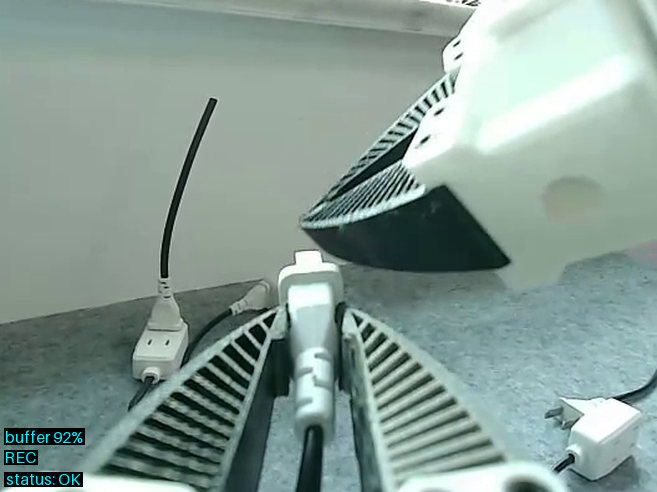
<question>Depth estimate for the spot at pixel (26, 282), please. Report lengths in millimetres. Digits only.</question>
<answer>431</answer>
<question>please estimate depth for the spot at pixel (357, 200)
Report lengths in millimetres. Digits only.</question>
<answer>144</answer>
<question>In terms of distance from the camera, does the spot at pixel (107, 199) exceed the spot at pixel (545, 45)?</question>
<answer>Yes.</answer>
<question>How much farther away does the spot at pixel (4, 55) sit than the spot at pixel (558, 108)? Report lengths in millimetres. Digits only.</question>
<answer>277</answer>
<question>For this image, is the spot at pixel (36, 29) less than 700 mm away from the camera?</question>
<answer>Yes.</answer>
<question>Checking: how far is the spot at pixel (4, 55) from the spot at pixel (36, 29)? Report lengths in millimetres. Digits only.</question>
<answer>28</answer>
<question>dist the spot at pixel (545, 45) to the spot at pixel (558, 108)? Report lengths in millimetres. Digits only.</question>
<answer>14</answer>
